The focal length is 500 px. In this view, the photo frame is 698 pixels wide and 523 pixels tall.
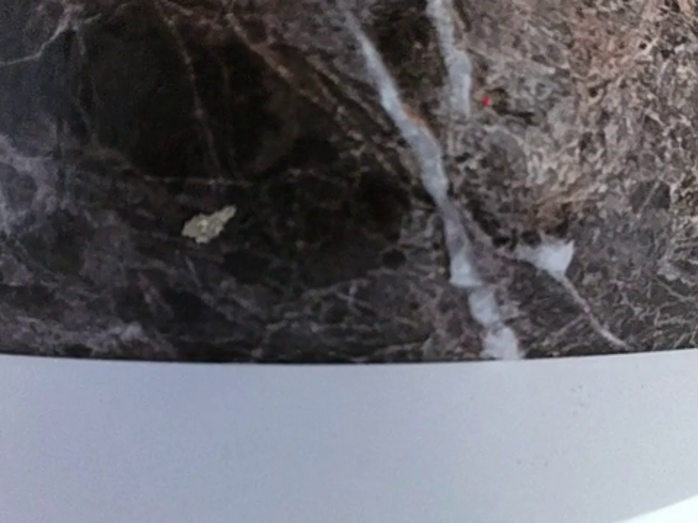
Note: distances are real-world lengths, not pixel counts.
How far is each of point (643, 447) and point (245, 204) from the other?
0.258 feet

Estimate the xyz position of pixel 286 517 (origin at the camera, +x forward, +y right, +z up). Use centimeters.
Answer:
(5.9, -0.8, -3.4)

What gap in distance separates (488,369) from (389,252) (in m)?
0.032

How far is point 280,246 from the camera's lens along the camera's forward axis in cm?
6.9

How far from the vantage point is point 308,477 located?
65 mm

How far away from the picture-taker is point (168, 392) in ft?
0.236

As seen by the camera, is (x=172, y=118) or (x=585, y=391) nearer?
(x=172, y=118)

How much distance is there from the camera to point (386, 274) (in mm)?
75

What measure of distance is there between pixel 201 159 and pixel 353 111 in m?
0.020

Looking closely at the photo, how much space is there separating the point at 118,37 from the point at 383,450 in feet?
0.218

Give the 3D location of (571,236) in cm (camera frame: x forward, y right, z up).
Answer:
(7.7, 3.7, 0.4)

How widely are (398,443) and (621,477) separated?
3.9cm

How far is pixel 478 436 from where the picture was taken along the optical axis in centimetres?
7.4

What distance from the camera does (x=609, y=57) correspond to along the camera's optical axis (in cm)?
6.2

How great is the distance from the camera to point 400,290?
77mm

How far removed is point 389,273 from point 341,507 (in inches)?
1.36

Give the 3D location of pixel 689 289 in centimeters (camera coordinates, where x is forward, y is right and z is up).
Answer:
(8.9, 7.2, -0.5)

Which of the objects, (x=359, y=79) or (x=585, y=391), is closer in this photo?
(x=359, y=79)

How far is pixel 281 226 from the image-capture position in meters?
0.068

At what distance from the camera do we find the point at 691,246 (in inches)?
3.27
